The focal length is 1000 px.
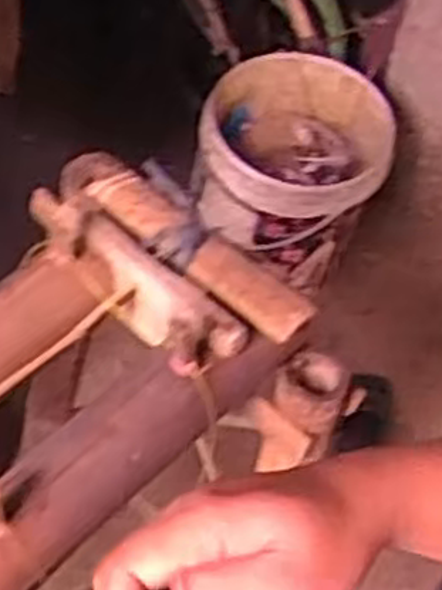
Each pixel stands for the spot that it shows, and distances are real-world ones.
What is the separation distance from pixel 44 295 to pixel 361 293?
1.243m

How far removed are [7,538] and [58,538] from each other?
0.035 metres

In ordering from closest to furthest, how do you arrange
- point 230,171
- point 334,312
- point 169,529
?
point 169,529
point 230,171
point 334,312

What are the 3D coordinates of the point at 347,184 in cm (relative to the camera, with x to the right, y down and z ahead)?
(20.0, -17.6, 164.8)

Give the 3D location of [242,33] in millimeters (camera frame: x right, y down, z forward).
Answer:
(38, -504, 1989)

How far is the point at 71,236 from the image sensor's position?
31.18 inches

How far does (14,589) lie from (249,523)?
0.294 meters

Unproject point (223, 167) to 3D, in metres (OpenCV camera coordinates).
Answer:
(0.003, -0.207, 1.659)

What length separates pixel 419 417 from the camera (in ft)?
5.982

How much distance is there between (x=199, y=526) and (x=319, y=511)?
52mm

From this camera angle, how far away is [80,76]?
2.232 meters

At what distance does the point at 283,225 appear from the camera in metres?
1.693

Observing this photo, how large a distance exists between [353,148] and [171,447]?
1155 millimetres

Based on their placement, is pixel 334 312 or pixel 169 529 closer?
pixel 169 529

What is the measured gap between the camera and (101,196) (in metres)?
0.830

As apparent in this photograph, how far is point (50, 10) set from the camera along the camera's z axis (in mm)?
2138

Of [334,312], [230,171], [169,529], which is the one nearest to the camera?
[169,529]

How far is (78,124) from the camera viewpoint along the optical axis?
7.498ft

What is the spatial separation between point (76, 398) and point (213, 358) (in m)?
0.662

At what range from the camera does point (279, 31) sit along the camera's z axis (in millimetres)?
1982

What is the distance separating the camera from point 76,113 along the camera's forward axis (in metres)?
2.271
